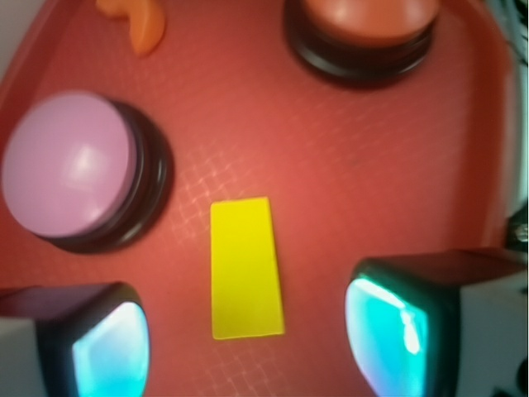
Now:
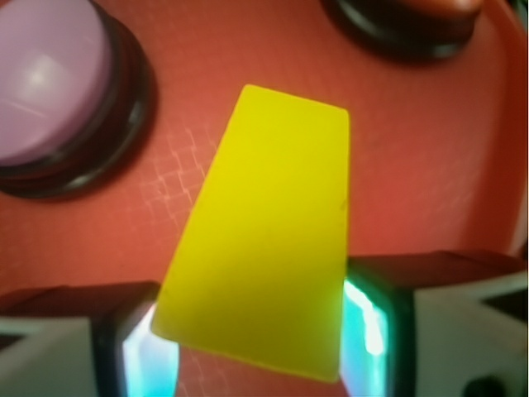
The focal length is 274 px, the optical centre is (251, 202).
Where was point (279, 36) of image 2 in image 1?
[260, 88]
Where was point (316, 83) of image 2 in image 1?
[296, 122]
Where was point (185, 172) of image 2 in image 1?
[204, 213]
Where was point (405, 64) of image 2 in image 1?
[372, 87]
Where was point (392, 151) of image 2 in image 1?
[370, 166]
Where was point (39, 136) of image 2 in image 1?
[95, 211]
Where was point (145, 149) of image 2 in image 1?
[171, 200]
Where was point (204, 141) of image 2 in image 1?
[215, 186]
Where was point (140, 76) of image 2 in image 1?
[158, 147]
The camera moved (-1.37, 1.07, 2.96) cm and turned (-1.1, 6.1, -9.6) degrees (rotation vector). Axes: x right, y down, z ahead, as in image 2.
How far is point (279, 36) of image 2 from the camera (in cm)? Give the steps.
Same point in image 1: (260, 88)
Lens distortion: small
Corrected for the turn = (260, 88) rotated by (1.1, -6.1, 9.6) degrees = (250, 83)
Disparity in y = 83 − 36 = 47 px
Pixels from centre = 83 − 202 = -119 px
Depth = (focal length × move down − pixels from centre × move ahead) / disparity = (274 × 1.07 − (-119) × 2.96) / 47 = (293.18 − (-352.24)) / 47 = 645.42 / 47 = 13.7 cm
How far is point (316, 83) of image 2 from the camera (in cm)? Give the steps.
Same point in image 1: (296, 122)
Lens distortion: small
Corrected for the turn = (296, 122) rotated by (1.1, -6.1, 9.6) degrees = (280, 124)
Disparity in y = 124 − 83 = 41 px
Pixels from centre = 124 − 202 = -78 px
Depth = (focal length × move down − pixels from centre × move ahead) / disparity = (274 × 1.07 − (-78) × 2.96) / 41 = (293.18 − (-230.88)) / 41 = 524.06 / 41 = 12.8 cm
